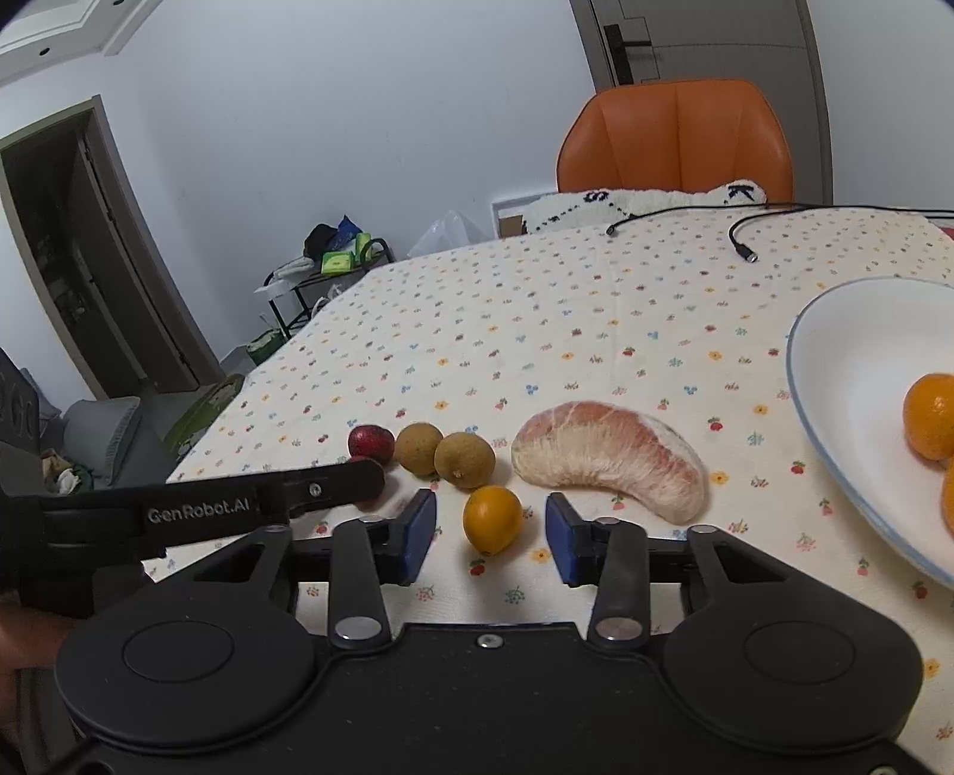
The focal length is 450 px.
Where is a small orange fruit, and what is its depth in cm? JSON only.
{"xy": [492, 512], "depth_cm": 15.8}
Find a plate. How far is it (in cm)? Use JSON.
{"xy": [863, 343], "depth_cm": 16.7}
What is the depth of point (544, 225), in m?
0.783
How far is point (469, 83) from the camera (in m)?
1.330
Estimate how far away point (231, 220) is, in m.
1.905
